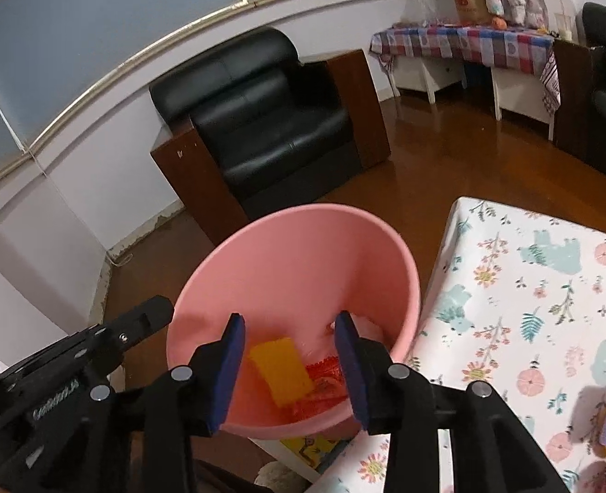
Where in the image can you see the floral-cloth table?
[546, 295]

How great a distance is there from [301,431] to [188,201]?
978 millimetres

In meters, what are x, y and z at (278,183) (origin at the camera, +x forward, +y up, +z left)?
(1.079, 0.246, 0.095)

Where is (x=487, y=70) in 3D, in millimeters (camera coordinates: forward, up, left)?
(1358, 1218, -1296)

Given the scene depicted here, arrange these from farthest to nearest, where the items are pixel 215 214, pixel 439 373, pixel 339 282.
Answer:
pixel 215 214, pixel 339 282, pixel 439 373

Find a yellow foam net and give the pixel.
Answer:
(280, 370)

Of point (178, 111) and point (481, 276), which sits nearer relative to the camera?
point (481, 276)

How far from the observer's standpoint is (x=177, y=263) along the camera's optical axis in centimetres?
129.8

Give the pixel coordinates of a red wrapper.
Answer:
(323,376)

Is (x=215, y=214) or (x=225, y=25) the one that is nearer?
(x=215, y=214)

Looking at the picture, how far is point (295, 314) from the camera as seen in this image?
38.1 centimetres

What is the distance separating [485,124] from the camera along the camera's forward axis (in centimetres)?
121.6

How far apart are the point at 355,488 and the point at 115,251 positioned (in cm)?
200.9

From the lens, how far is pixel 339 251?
0.308 meters

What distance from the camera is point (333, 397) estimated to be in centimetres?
28.9

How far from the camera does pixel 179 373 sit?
0.078 meters

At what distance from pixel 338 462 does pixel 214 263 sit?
0.229 metres

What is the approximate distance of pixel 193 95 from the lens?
1203 mm

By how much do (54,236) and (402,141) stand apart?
1971 millimetres

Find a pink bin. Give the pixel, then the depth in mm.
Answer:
(303, 259), 329 mm

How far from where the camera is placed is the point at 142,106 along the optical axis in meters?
1.269
